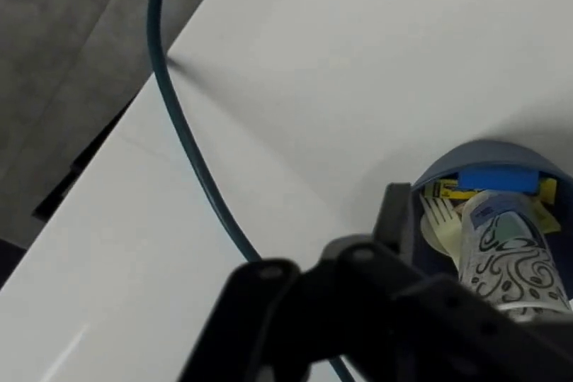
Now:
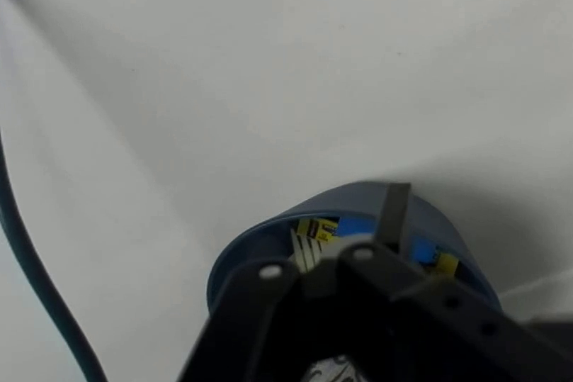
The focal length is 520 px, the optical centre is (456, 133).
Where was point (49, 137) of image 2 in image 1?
[222, 172]
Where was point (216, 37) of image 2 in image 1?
[334, 62]
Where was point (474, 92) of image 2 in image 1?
[540, 49]
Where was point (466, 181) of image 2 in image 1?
[547, 121]
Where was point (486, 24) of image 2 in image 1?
out of view
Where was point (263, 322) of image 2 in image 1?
on the gripper
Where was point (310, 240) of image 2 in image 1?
[435, 200]
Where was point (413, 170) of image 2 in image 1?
[504, 123]
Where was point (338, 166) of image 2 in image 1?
[445, 135]
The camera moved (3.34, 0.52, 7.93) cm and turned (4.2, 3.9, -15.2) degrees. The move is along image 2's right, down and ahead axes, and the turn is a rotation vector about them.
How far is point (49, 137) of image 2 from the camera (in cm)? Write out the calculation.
In image 1: (222, 172)
Lens distortion: small
Without the rotation = (222, 172) rotated by (-4.2, -3.9, 15.2) degrees = (170, 142)
Shift in x = 170 - 49 = 121 px
Pixels from centre = 170 - 456 = -286 px
Depth = (focal length * move right - pixels from centre * move ahead) / shift = (520 * 3.34 - (-286) * 7.93) / 121 = (1736.8 - (-2267.98)) / 121 = 4004.78 / 121 = 33.1 cm
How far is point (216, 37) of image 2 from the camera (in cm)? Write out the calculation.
In image 1: (334, 62)
Lens distortion: small
Without the rotation = (334, 62) rotated by (-4.2, -3.9, 15.2) degrees = (316, 65)
Shift in x = 316 - 216 = 100 px
Pixels from centre = 316 - 456 = -140 px
Depth = (focal length * move right - pixels from centre * move ahead) / shift = (520 * 3.34 - (-140) * 7.93) / 100 = (1736.8 - (-1110.2)) / 100 = 2847 / 100 = 28.5 cm
